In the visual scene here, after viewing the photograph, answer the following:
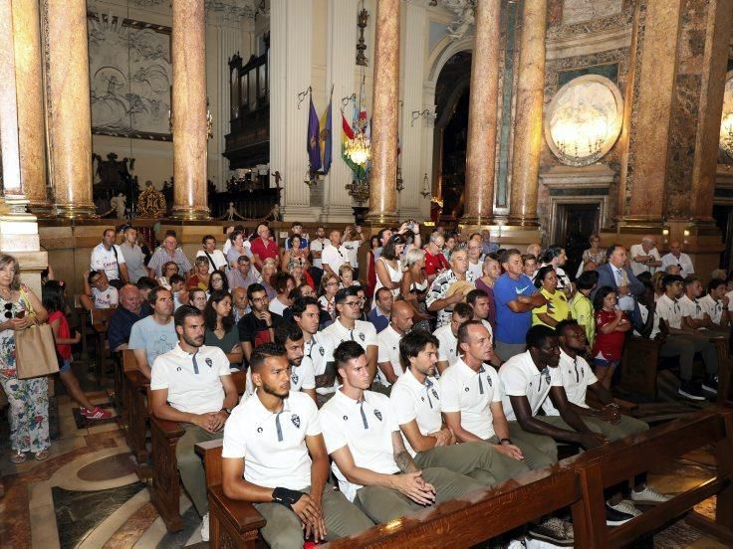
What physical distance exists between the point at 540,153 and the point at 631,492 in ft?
33.7

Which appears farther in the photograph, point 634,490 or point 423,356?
point 634,490

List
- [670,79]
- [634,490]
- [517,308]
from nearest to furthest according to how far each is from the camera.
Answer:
1. [634,490]
2. [517,308]
3. [670,79]

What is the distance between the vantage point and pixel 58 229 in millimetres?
8626

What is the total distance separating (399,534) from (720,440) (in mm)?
2997

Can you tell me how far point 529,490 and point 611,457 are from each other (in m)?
0.70

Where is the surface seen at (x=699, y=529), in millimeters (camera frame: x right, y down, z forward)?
(2553, 1957, 4035)

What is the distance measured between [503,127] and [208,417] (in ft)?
39.4

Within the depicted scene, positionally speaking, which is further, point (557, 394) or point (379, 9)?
point (379, 9)

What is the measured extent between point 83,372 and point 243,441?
5485mm

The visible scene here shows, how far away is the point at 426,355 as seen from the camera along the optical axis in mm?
3656

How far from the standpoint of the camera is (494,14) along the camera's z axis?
39.3 ft

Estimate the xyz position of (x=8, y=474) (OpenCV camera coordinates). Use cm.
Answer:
(-303, 170, 446)

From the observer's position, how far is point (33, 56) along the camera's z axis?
24.7 feet

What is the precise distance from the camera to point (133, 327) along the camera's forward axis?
4.96 metres

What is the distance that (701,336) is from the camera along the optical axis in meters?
6.78

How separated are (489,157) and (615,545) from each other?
10.3 metres

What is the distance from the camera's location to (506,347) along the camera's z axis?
5933 millimetres

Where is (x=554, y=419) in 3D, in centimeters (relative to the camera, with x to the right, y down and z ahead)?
(160, 123, 448)

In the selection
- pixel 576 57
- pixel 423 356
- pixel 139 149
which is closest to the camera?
pixel 423 356

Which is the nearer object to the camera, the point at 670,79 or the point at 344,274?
the point at 344,274

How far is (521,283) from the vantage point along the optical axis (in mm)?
5906

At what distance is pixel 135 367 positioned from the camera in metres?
4.98
